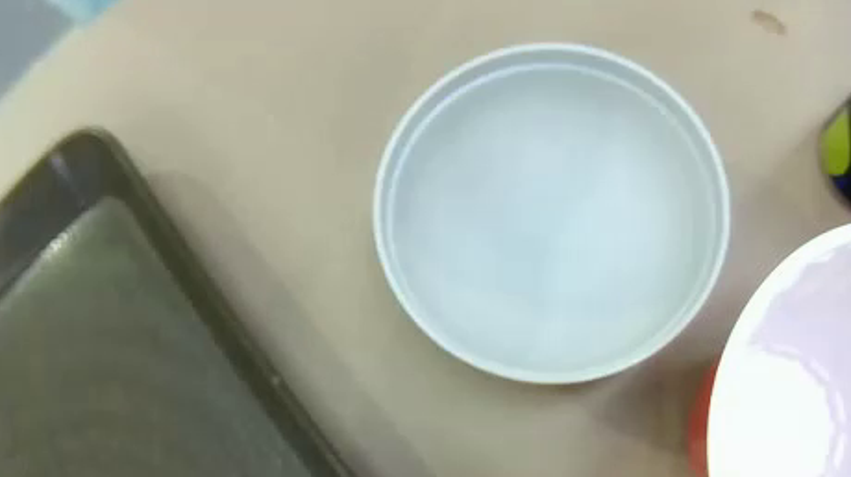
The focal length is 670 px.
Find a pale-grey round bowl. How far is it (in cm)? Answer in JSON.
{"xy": [552, 211], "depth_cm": 25.0}
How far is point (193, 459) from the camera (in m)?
0.248
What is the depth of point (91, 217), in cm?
28.2
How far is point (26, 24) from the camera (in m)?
1.250
